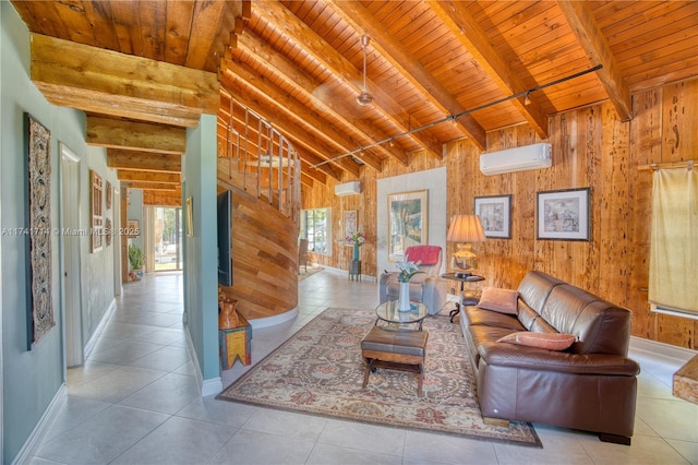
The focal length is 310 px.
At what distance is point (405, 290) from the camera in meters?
3.37

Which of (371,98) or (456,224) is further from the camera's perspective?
(456,224)

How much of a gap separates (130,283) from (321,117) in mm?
6187

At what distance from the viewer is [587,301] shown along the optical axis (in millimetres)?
2408

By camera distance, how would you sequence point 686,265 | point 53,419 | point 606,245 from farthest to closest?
1. point 606,245
2. point 686,265
3. point 53,419

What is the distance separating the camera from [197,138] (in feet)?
8.80

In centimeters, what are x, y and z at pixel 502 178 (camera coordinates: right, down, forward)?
(248, -87, 505)

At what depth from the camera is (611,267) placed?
3850mm

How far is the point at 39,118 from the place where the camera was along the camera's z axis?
221 centimetres

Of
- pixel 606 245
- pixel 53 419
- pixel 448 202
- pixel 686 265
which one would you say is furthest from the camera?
pixel 448 202

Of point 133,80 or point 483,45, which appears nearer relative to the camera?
point 133,80

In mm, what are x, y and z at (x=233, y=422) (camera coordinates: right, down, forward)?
(-832, 1377, 2258)

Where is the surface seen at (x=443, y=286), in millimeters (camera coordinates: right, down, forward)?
(1532, 877, 5070)

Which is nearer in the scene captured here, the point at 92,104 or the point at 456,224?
the point at 92,104

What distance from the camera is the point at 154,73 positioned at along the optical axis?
239 centimetres

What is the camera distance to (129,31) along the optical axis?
2059 millimetres

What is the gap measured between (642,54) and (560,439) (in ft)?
12.2

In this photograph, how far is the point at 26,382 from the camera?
1914 millimetres

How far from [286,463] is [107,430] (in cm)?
134

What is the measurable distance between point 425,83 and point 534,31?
50.0 inches

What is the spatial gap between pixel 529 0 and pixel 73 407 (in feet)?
17.1

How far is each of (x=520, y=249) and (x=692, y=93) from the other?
251 cm

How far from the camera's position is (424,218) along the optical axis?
6.40m
